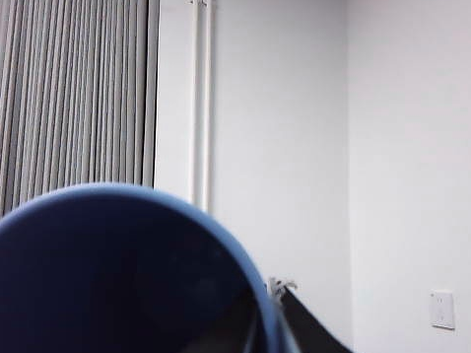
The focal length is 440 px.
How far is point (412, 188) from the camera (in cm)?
136.9
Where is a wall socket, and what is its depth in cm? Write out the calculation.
Pixel: (442, 310)
Edge pixels: (442, 290), (442, 329)
Apparent size = 329 - 290 = 39 px
Real size: about 10.7 cm
Distance = focal length * real size / apparent size = 440 * 10.7 / 39 = 120.7 cm
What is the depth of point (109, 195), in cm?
12.1
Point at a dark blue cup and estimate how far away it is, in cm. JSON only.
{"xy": [97, 300], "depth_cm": 16.4}
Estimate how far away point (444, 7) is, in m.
1.30
